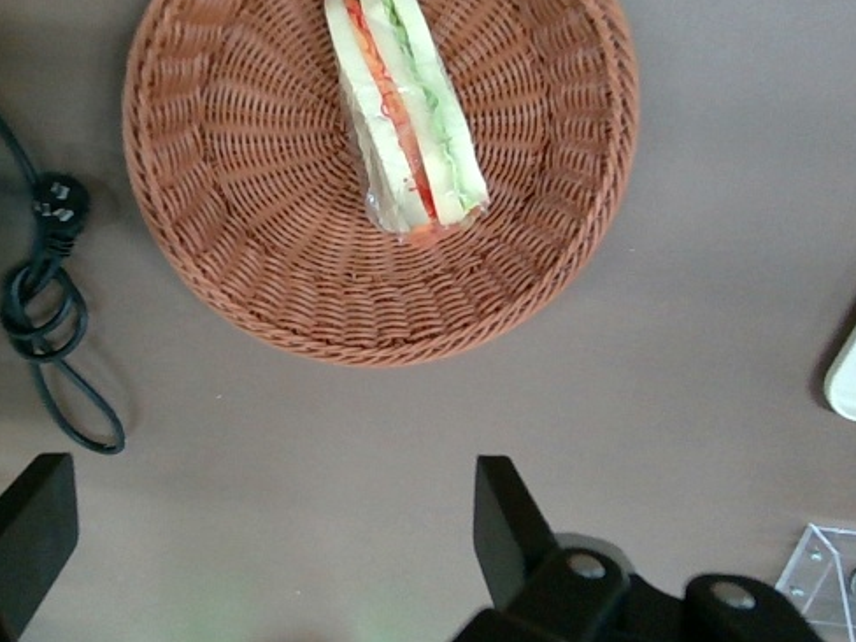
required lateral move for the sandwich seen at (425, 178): right
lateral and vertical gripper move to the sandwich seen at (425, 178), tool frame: right by 6.0 centimetres and up by 5.7 centimetres
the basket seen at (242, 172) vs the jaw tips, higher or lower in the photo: higher
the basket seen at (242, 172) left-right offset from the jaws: left by 4.3 centimetres
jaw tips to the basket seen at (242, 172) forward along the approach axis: 29.3 centimetres
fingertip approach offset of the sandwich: 18.5 centimetres
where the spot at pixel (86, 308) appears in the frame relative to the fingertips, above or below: above
